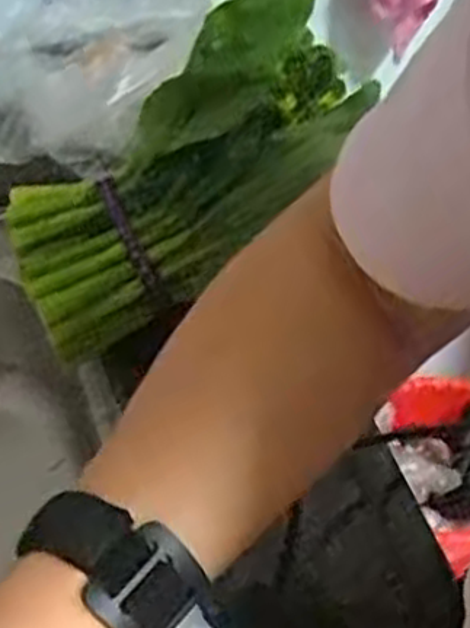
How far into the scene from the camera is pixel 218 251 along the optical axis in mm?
594

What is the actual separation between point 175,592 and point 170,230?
31.4 cm

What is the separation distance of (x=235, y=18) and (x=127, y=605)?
35.9cm

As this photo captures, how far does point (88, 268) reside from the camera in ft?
1.945

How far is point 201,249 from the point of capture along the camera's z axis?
59.0 centimetres

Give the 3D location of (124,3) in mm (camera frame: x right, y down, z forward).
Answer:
(-96, -267, 882)

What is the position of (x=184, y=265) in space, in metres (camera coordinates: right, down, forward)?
(-0.031, -0.028, 0.593)

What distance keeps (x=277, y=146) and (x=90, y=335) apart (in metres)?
0.157

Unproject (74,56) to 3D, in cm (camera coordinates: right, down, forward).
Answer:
(-12.7, -20.1, 79.8)

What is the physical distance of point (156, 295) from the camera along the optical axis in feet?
1.958

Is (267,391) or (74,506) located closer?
(74,506)

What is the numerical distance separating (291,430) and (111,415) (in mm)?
294

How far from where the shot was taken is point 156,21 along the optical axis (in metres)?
0.834

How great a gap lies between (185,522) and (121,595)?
4.7 cm

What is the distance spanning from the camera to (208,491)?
33.9 cm

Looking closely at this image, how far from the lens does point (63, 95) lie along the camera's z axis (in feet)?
2.433

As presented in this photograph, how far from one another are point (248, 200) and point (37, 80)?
0.254m

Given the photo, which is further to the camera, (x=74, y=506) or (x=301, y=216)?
(x=301, y=216)

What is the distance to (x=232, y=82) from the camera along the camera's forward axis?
0.564 metres

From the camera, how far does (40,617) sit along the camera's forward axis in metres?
0.285
